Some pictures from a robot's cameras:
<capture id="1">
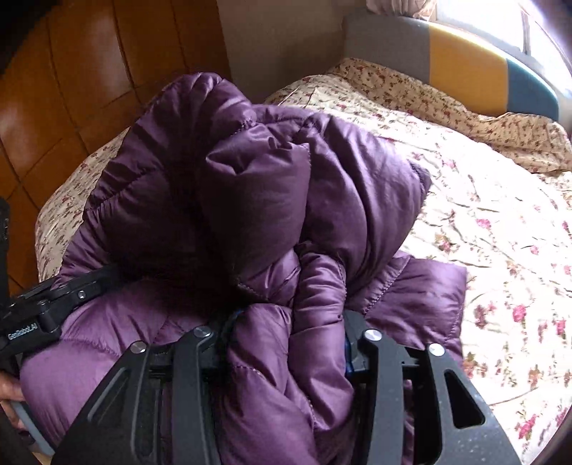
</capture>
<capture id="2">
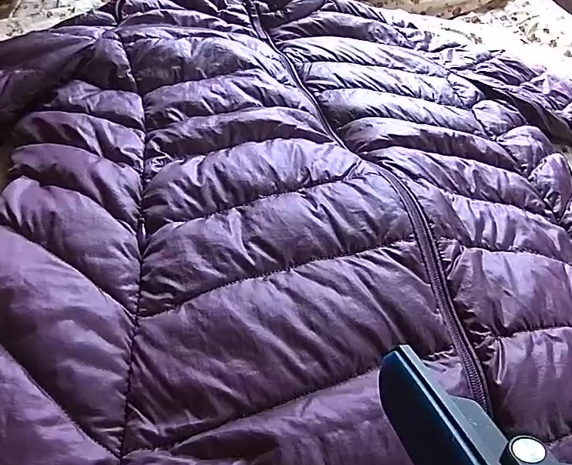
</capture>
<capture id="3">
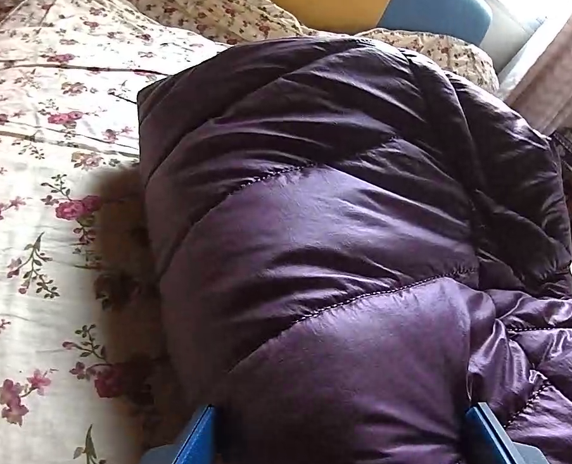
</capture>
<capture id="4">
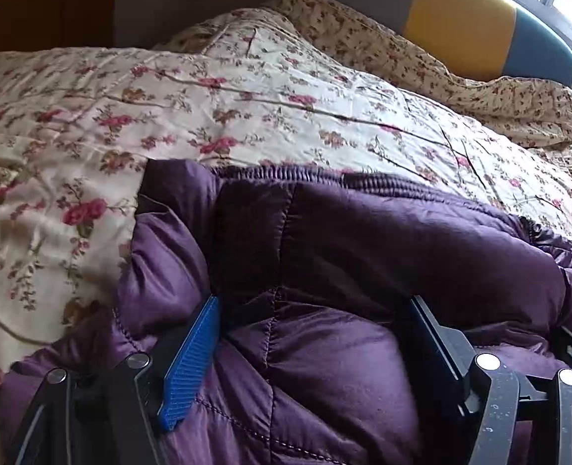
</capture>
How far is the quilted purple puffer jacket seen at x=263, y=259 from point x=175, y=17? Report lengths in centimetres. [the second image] 33.1
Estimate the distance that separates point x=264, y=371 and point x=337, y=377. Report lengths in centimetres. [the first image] 2.4
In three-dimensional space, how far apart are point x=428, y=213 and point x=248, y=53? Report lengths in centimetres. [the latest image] 50.5
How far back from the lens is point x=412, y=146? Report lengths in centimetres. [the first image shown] 27.6
